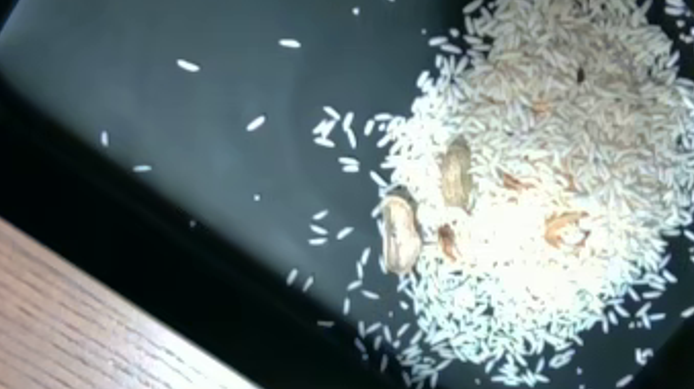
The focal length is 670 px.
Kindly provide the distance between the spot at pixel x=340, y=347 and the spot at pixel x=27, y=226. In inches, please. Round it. 4 inches
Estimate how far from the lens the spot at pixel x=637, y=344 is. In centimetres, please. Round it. 23 centimetres
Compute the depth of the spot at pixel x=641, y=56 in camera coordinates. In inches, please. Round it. 8 inches
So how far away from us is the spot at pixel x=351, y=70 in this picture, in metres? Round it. 0.22 metres
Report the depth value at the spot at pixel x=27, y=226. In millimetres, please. 209 millimetres
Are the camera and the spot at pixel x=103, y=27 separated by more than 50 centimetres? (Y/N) N
